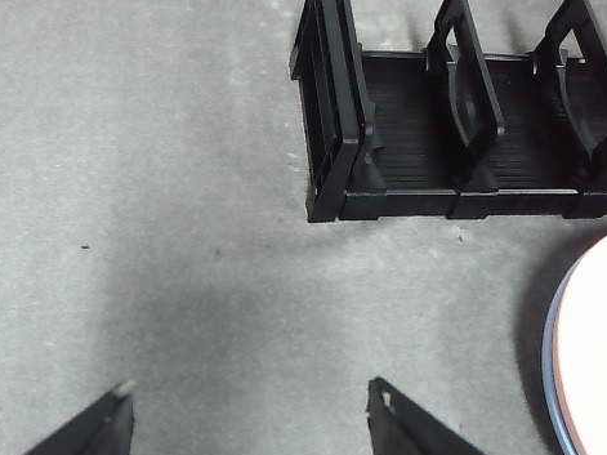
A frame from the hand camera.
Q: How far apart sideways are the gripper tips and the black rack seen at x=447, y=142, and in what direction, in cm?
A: Right: 12.2cm.
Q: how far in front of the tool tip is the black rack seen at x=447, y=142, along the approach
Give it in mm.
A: About 266mm.
